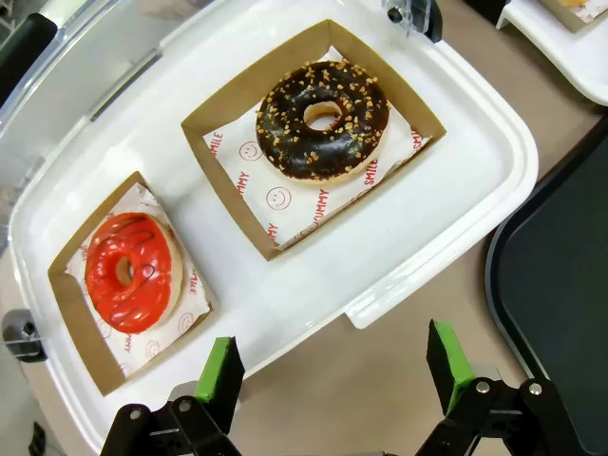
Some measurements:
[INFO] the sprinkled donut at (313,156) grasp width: 88 millimeters.
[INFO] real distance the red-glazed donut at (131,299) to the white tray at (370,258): 174 millimeters.
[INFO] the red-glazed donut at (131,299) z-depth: 228 millimeters.
